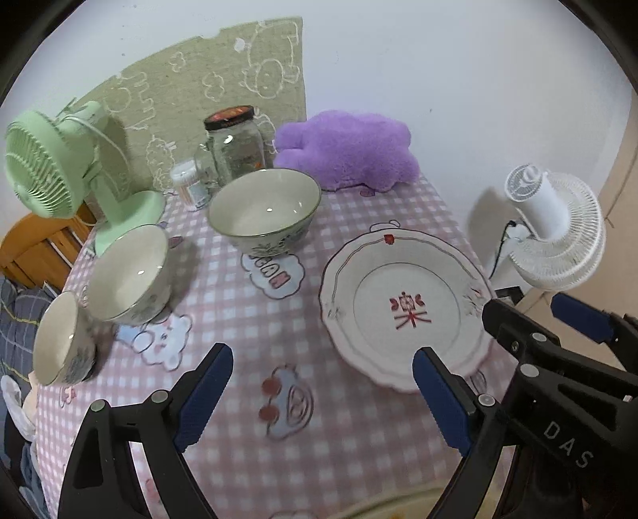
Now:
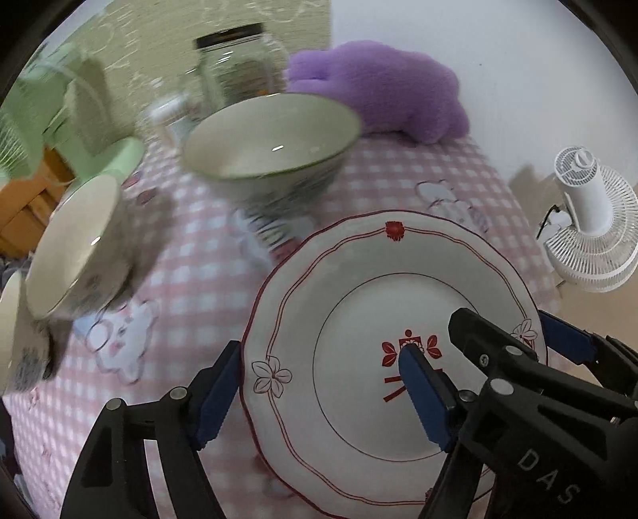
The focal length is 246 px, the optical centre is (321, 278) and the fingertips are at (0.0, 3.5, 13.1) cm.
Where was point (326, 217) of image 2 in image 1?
[304, 256]
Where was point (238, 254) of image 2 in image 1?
[249, 283]
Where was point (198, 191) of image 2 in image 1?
[215, 240]
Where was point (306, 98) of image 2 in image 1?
[289, 172]
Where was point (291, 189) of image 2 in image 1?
[281, 240]
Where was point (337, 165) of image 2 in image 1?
[310, 220]
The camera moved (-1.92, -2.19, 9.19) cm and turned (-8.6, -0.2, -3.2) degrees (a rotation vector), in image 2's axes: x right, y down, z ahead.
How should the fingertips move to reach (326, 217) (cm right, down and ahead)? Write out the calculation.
In image 1: (304, 256)
Lens distortion: small
Corrected for the turn = (304, 256) rotated by (8.6, 0.2, 3.2) degrees = (307, 217)
Parallax in x = 307 - 326 = -19 px
Pixels from centre = 307 - 321 = -14 px
Depth = (focal length * move right - pixels from centre * move ahead) / parallax = (246 * (-1.92) - (-14) * 9.19) / (-19) = (-472.32 - (-128.66)) / (-19) = -343.66 / (-19) = 18.1 cm
Right of the camera = (x - centre x) * depth / focal length = (326 - 321) * 18.1 / 246 = 0.4 cm
Down from the camera = (y - centre y) * depth / focal length = (217 - 278) * 18.1 / 246 = -4.5 cm
Offset = (right, down, depth) - fingertips = (0.4, -4.5, 18.1) - (0.0, 3.5, 13.1) = (0.4, -8.0, 5.0) cm
Would closing now pinch that exact spot? no
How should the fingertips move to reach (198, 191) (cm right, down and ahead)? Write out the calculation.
In image 1: (215, 240)
Lens distortion: too large to triangulate
Estimated depth: about 20.5 cm
Right of the camera: about -11.9 cm
Down from the camera: about -8.4 cm
Offset = (right, down, depth) - fingertips = (-11.9, -8.4, 20.5) - (0.0, 3.5, 13.1) = (-11.9, -11.9, 7.4) cm
Would closing now pinch that exact spot? no
